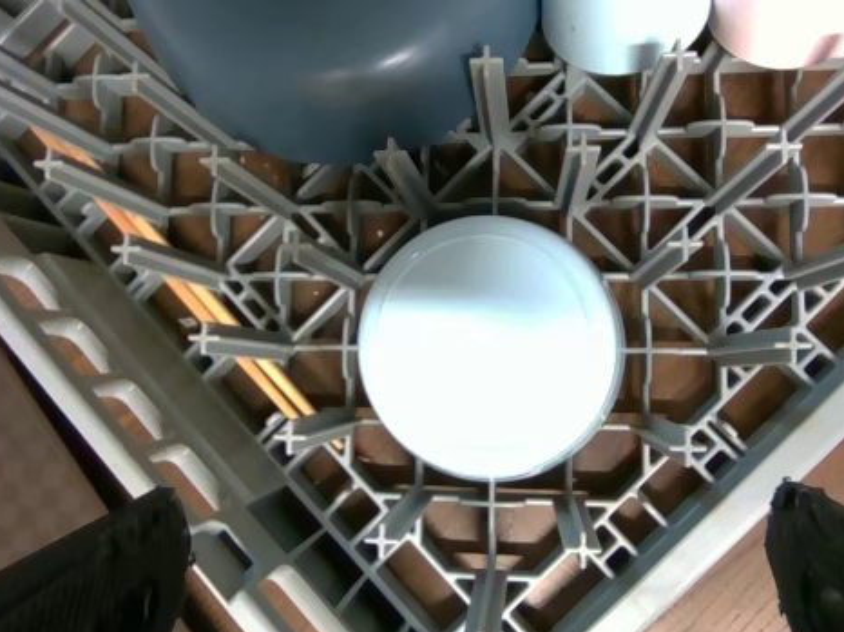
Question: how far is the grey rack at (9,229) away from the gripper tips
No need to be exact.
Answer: about 31 cm

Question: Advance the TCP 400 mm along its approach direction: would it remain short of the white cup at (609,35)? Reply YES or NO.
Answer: NO

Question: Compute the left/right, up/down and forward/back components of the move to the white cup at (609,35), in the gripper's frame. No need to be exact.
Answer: 6 cm right, 8 cm up and 21 cm forward

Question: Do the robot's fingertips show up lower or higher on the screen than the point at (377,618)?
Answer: higher

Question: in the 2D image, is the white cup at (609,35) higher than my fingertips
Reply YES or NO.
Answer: YES

